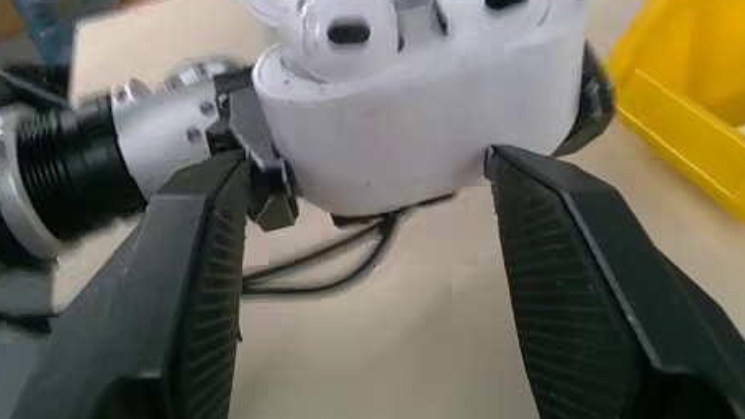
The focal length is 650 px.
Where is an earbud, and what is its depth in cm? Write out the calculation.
Position in the image: (341, 35)
Edge pixels: (280, 31), (397, 31)
Size in the image = 397 − 280 = 117 px
Physical size ≈ 1.9 cm
Distance = focal length × physical size / size in the image = 650 × 1.9 / 117 = 10.6 cm
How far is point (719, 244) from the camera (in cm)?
26.8
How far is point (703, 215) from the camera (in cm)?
28.3
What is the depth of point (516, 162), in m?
0.10
